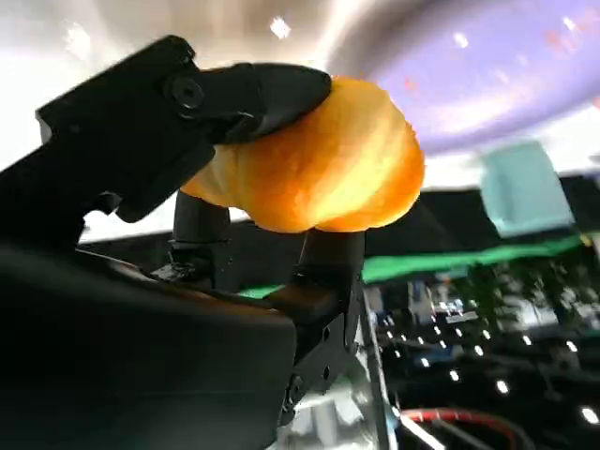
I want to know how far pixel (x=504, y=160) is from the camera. Approx. 41.8cm.
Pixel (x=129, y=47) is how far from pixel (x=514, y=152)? Approx. 40.8cm.
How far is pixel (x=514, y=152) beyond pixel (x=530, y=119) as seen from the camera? Approx. 12.6cm.
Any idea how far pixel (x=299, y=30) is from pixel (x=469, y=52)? Approx. 10.5cm.
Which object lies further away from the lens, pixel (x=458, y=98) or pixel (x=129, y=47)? Pixel (x=458, y=98).
